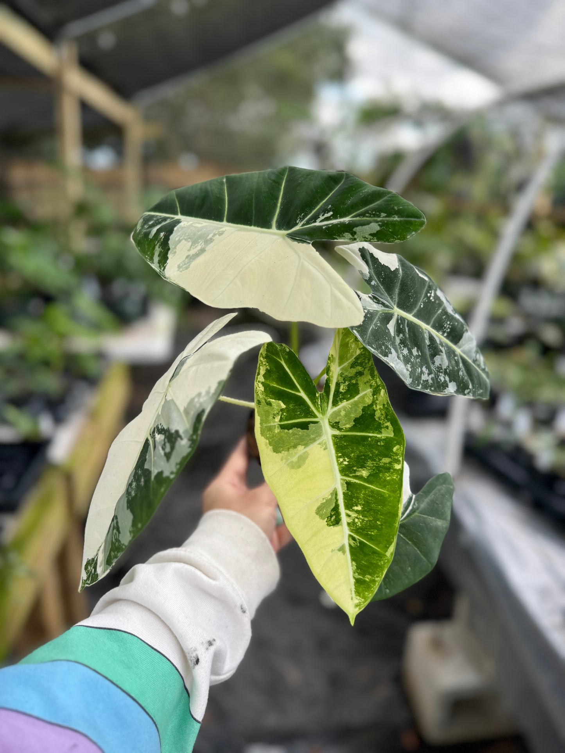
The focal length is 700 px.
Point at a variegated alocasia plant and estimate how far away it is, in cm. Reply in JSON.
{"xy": [289, 404], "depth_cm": 63.0}
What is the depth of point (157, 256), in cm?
65.5
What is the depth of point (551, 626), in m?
1.627
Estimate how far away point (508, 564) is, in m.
1.845
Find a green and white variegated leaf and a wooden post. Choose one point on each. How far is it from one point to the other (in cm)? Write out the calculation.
Green and white variegated leaf: pixel (332, 464), depth: about 60.9 cm
Wooden post: pixel (69, 126), depth: about 362.3 cm
Gap in the image plane: about 178.1 cm
Depth gap = 362.3 - 60.9 = 301.4 cm
Total distance = sqrt(gap in the image plane^2 + depth gap^2) = sqrt(178.1^2 + 301.4^2) = 350.1 cm
